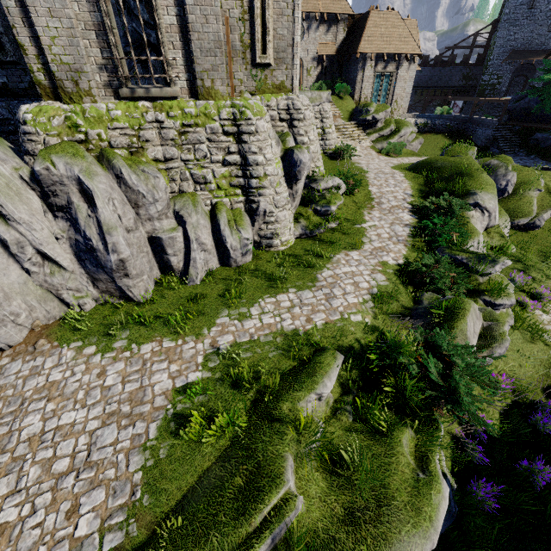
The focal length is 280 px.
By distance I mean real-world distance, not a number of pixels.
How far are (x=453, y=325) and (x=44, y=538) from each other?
382 inches

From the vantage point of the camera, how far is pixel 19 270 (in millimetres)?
7848

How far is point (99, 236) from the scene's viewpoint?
7.67 meters

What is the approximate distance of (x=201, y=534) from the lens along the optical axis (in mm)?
4066

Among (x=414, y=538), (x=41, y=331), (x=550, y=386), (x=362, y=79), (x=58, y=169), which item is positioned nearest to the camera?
(x=414, y=538)

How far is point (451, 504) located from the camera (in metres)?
5.54

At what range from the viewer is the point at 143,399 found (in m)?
6.20

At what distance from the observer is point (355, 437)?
551 centimetres

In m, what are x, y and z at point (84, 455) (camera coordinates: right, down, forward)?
(-3.74, 3.53, 5.41)

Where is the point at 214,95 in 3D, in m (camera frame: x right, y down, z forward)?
(-1.98, -5.86, 9.00)

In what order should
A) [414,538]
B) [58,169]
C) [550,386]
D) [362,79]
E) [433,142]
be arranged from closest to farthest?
[414,538] < [58,169] < [550,386] < [362,79] < [433,142]

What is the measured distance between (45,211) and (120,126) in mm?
3350

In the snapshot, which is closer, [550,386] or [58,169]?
[58,169]

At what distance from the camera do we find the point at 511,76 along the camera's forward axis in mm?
41094

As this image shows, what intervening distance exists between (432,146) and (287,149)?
2558cm

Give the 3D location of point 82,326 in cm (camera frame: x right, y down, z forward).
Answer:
(-548, 145, 782)

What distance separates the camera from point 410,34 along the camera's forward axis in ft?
86.9

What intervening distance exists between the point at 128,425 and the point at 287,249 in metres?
7.79

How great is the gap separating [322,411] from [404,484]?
1859 mm

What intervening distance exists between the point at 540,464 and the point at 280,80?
15506 mm

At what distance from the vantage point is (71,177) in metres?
7.43

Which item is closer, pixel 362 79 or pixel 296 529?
pixel 296 529

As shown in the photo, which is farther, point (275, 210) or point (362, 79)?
point (362, 79)
